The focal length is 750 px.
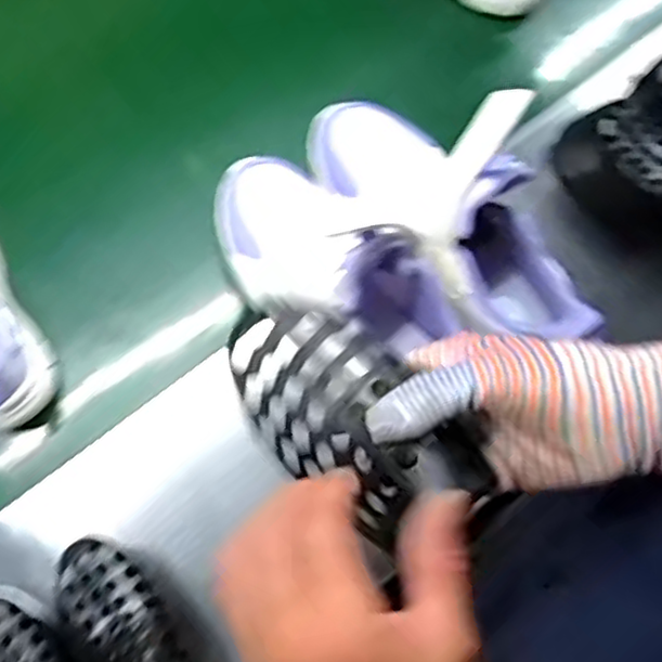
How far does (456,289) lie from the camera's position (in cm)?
57.8

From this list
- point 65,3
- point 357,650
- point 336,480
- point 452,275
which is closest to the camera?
point 357,650

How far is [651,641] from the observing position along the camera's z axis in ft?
0.997

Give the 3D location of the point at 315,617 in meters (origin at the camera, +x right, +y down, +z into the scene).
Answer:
(-0.007, 0.120, 0.314)

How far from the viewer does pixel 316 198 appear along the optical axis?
633mm

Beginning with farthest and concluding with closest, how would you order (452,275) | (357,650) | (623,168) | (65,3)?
(65,3) > (623,168) > (452,275) > (357,650)

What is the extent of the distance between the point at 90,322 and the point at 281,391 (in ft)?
1.070

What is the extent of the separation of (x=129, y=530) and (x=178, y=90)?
1.381 feet

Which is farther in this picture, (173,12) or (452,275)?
(173,12)

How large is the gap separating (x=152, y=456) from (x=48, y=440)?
0.494 ft

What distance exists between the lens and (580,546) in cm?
38.7

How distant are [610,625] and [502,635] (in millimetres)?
64

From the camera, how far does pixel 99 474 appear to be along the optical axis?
2.042 feet

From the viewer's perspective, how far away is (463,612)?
0.321 meters

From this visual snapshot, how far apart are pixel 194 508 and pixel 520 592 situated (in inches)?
12.35

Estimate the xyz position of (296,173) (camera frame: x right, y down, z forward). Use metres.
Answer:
(-0.032, -0.133, 0.639)

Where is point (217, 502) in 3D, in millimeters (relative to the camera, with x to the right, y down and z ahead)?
(-98, 145, 622)

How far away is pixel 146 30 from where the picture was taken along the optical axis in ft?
2.427

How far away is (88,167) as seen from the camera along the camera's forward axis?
706mm

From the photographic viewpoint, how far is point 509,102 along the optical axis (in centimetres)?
53.7

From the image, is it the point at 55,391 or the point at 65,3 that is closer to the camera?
the point at 55,391

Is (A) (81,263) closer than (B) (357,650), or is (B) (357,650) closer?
(B) (357,650)
